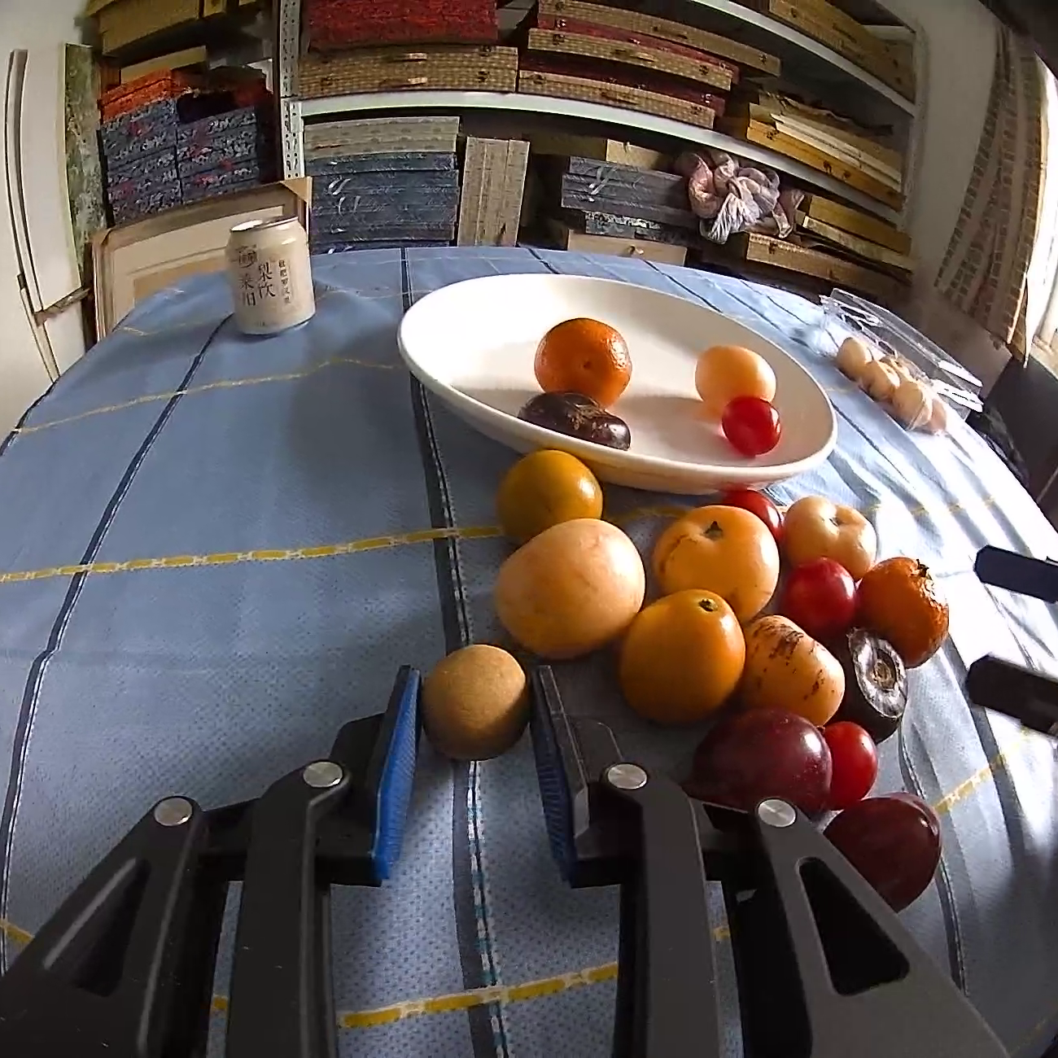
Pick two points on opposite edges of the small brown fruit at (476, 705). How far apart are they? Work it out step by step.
Real size ≈ 2.8 cm
Endpoints: (469, 645), (483, 759)
Size in the image = √((483 - 469)² + (759 - 645)²) = 115 px
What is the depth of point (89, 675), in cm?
13.9
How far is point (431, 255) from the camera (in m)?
0.525
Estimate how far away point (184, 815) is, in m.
0.063
